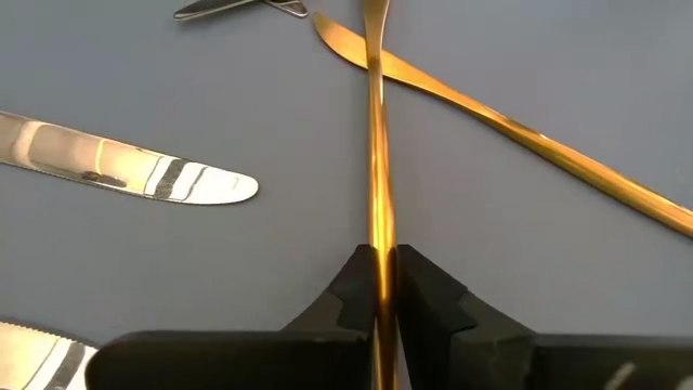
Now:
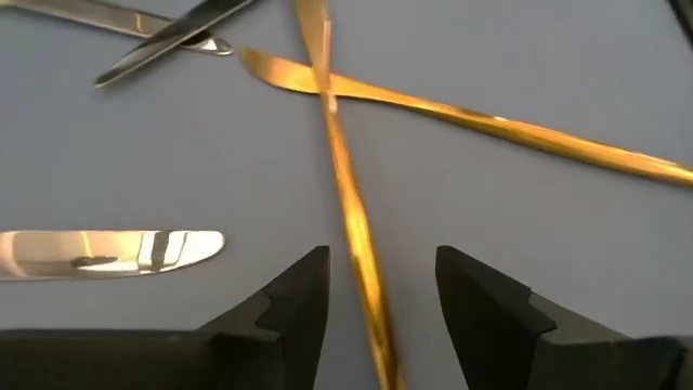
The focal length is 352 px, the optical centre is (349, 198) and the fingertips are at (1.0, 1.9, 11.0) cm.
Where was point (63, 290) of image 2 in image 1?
[66, 193]
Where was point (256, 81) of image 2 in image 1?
[318, 44]
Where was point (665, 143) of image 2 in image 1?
out of view
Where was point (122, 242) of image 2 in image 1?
[136, 163]
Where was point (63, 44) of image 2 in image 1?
out of view
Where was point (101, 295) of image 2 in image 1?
[102, 211]
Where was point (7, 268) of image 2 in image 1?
[15, 155]
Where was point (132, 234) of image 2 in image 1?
[149, 156]
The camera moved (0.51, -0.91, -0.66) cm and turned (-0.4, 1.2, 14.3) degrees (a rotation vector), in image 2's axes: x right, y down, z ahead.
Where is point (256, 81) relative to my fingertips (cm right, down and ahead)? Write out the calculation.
In image 1: (318, 44)
Lens distortion: small
Corrected for the turn = (318, 44) rotated by (0.4, -1.2, -14.3) degrees = (273, 54)
Disparity in y = 54 - 81 = -27 px
Pixels from centre = 54 - 198 = -144 px
Depth = (focal length * move down - pixels from centre * move ahead) / disparity = (352 * (-0.91) - (-144) * (-0.66)) / (-27) = (-320.32 - 95.04) / (-27) = -415.36 / (-27) = 15.4 cm
Right of the camera = (x - centre x) * depth / focal length = (256 - 349) * 15.4 / 352 = -4.1 cm
Down from the camera = (y - centre y) * depth / focal length = (81 - 198) * 15.4 / 352 = -5.1 cm
Offset = (right, down, depth) - fingertips = (-4.1, -5.1, 15.4) - (1.0, 1.9, 11.0) = (-5.1, -7.0, 4.4) cm
Would the fingertips close on that exact spot? no
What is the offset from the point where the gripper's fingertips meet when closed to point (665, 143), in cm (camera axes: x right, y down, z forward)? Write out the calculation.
In image 1: out of view, so can't triangulate
Estimated depth ~ 14.9 cm
Right of the camera ~ 13.6 cm
Down from the camera ~ -2.4 cm
Offset = (right, down, depth) - fingertips = (13.6, -2.4, 14.9) - (1.0, 1.9, 11.0) = (12.6, -4.3, 3.9) cm
Would the fingertips close on that exact spot? no
